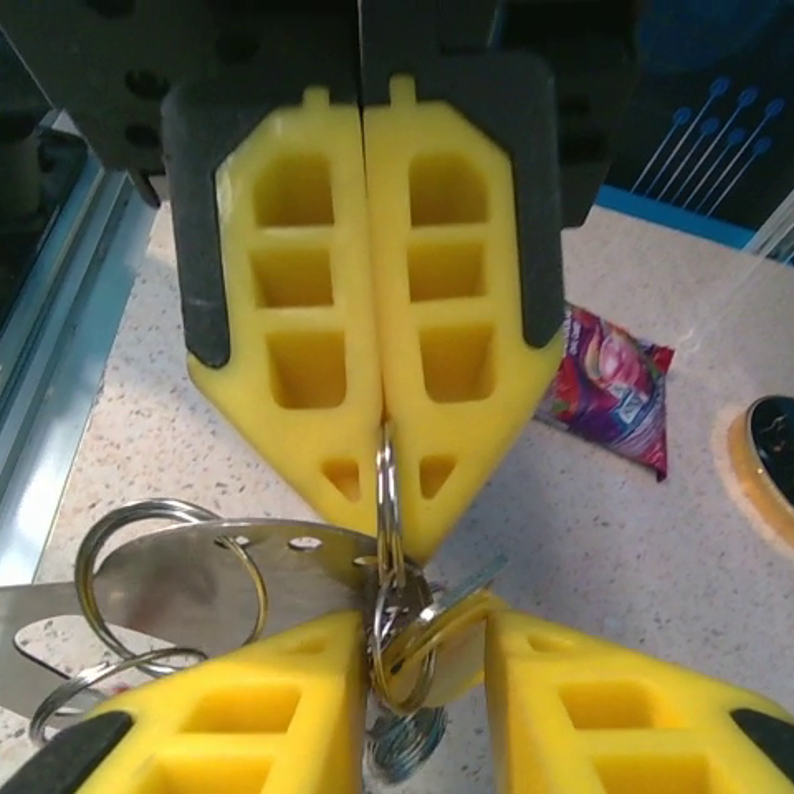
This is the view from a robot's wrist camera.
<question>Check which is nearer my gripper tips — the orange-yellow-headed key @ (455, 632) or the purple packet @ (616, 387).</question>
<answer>The orange-yellow-headed key</answer>
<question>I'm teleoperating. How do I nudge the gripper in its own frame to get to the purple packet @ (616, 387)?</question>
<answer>Right by 5.2 inches, then down by 4.4 inches, then forward by 13.0 inches</answer>
